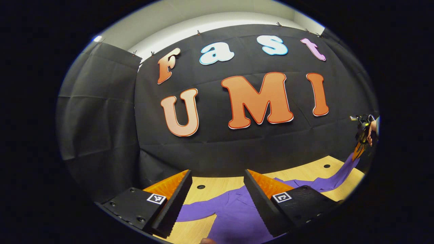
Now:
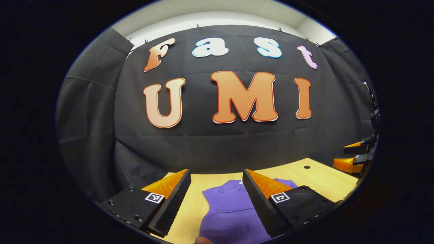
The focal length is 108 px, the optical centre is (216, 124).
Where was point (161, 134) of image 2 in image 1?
[182, 142]
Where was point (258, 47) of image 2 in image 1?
[263, 46]
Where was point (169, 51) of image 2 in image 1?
[177, 61]
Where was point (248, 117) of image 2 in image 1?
[263, 120]
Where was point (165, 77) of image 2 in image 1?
[179, 88]
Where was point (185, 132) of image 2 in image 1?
[204, 139]
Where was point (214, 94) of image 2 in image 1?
[227, 100]
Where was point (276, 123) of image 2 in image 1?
[293, 123]
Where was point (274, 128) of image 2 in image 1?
[291, 128]
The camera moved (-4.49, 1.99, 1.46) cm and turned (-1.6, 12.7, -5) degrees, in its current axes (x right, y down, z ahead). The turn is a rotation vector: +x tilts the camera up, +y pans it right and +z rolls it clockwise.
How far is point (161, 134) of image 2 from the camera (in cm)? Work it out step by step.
Same point in image 1: (182, 142)
Lens distortion: too large to triangulate
Depth ≈ 64.7 cm
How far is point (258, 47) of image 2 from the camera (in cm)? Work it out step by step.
Same point in image 1: (263, 46)
Lens distortion: too large to triangulate
Depth ≈ 51.3 cm
